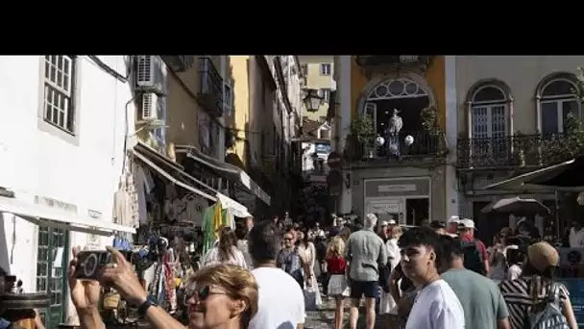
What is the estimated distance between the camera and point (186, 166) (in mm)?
19859

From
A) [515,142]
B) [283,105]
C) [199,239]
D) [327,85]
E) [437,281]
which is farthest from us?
[327,85]

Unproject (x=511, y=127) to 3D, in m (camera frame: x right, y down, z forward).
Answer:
(6.69, -1.13, 25.70)

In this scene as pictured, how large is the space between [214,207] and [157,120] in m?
2.46

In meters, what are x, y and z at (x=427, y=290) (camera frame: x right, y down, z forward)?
(0.74, 0.68, 4.61)

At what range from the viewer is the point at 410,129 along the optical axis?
89.4ft

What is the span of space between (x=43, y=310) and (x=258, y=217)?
2049 centimetres

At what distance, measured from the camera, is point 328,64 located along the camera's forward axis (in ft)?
210

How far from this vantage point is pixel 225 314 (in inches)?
131

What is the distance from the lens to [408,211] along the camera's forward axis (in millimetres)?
26406

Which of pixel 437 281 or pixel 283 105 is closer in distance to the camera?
pixel 437 281

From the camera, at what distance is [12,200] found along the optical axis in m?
8.84

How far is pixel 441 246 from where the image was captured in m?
4.96

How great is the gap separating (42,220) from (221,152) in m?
15.9

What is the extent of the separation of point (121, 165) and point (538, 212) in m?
10.0

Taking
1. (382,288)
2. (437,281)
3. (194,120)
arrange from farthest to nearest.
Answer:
1. (194,120)
2. (382,288)
3. (437,281)

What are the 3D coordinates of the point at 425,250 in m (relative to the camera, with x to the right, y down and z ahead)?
(0.75, 0.48, 4.73)

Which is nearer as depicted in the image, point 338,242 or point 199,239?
point 338,242

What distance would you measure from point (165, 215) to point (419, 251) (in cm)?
1358

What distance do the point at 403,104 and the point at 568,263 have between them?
58.3 ft

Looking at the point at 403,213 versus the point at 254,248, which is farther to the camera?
the point at 403,213

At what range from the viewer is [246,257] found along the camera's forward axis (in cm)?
1127

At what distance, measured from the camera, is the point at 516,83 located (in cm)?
2597
